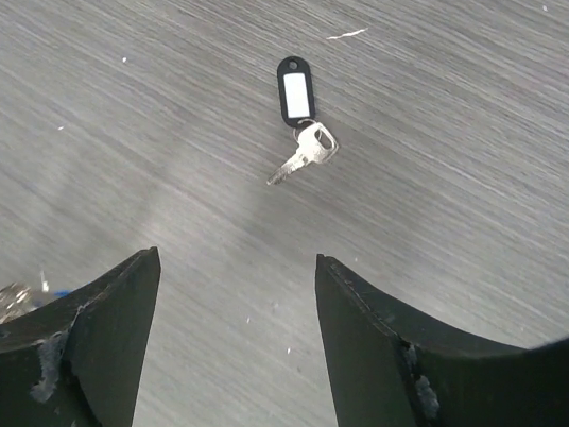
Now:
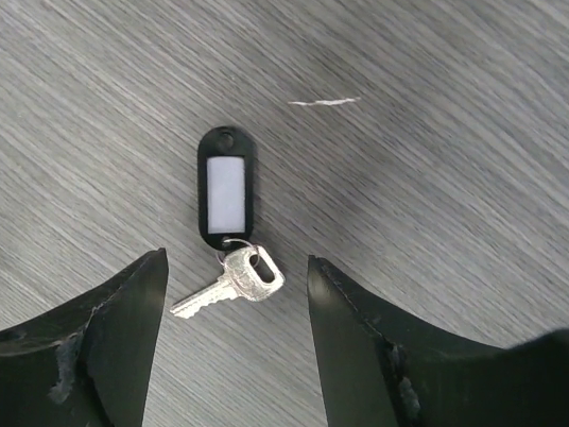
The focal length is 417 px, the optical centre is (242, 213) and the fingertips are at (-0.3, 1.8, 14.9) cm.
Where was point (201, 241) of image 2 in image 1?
[284, 126]
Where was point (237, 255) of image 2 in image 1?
[306, 133]
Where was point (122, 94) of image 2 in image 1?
[228, 51]
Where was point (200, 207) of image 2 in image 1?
[281, 105]
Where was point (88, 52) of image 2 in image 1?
[206, 31]
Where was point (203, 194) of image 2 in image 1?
[282, 97]
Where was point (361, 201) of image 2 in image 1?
[378, 87]
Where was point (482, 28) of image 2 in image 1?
out of view
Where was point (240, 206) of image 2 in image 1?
[306, 101]
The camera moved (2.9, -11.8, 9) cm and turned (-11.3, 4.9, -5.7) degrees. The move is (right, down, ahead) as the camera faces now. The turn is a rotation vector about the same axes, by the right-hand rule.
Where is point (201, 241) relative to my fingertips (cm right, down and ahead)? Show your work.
Same point in image 1: (284, 126)
Lens distortion: small
With the camera's turn undone = (284, 126) rotated by (11.3, -4.9, 5.7) degrees = (263, 39)
Shift in y = 39 - 241 = -202 px
Pixels from centre = 39 - 213 = -174 px
Depth = (focal length · move down - pixels from centre · move ahead) / shift = (417 · (-11.8) - (-174) · 9) / (-202) = (-4920.6 - (-1566)) / (-202) = -3354.6 / (-202) = 16.6 cm
Right of the camera = (x - centre x) · depth / focal length = (201 - 242) · 16.6 / 417 = -1.6 cm
Down from the camera = (y - centre y) · depth / focal length = (241 - 213) · 16.6 / 417 = 1.1 cm
From the fingertips = (right, down, depth) - fingertips = (-1.6, 1.1, 16.6) - (-0.3, 1.8, 14.9) = (-1.3, -0.7, 1.7) cm
Would the fingertips close on that exact spot? no
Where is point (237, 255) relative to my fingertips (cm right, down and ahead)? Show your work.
Same point in image 1: (306, 133)
Lens distortion: small
With the camera's turn undone = (306, 133) rotated by (11.3, -4.9, 5.7) degrees = (285, 50)
Shift in y = 50 - 255 = -205 px
Pixels from centre = 50 - 213 = -163 px
Depth = (focal length · move down - pixels from centre · move ahead) / shift = (417 · (-11.8) - (-163) · 9) / (-205) = (-4920.6 - (-1467)) / (-205) = -3453.6 / (-205) = 16.8 cm
Right of the camera = (x - centre x) · depth / focal length = (237 - 242) · 16.8 / 417 = -0.2 cm
Down from the camera = (y - centre y) · depth / focal length = (255 - 213) · 16.8 / 417 = 1.7 cm
From the fingertips = (right, down, depth) - fingertips = (-0.2, 1.7, 16.8) - (-0.3, 1.8, 14.9) = (0.1, -0.1, 1.9) cm
Would the fingertips close on that exact spot? maybe
